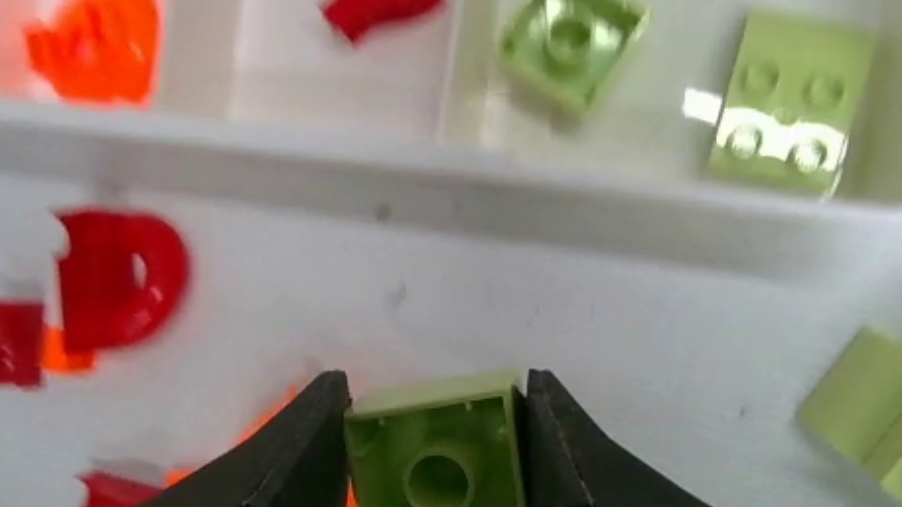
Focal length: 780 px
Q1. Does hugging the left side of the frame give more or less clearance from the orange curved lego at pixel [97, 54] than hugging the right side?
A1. less

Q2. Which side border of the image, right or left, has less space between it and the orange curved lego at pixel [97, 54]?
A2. left

